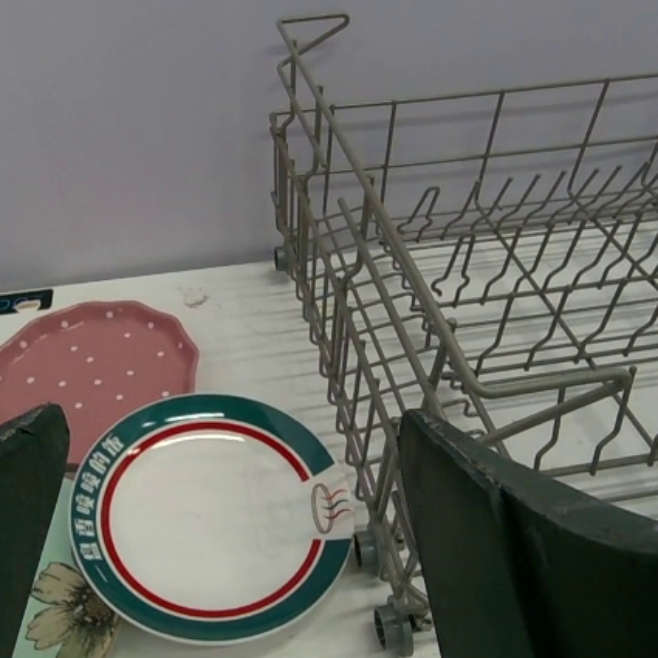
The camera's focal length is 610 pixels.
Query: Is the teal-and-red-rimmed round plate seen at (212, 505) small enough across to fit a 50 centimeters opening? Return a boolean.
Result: True
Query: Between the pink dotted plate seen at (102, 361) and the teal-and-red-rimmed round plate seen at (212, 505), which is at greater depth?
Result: The pink dotted plate
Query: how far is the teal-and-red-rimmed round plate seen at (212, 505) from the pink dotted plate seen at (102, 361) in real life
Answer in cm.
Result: 19.0 centimeters
